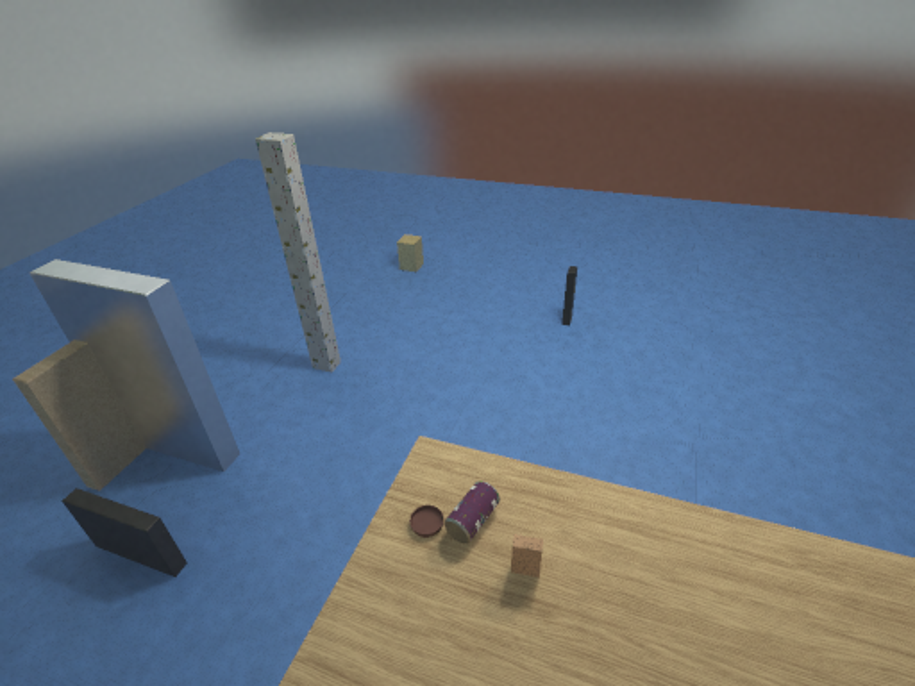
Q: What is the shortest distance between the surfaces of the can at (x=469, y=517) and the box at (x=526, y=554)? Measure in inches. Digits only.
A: 3.3
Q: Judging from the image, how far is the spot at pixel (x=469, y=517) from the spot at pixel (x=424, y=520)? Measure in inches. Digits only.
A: 4.7
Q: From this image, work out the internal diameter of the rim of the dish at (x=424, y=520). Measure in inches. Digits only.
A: 2.7
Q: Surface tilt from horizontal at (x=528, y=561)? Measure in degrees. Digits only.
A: 90
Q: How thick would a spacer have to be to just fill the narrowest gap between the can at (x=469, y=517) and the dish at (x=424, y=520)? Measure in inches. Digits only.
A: 0.5
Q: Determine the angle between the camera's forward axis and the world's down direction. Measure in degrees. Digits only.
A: 54
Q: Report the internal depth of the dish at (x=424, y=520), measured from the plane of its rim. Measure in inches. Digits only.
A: 0.4
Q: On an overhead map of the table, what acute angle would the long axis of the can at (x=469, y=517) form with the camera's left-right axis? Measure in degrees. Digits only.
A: 55
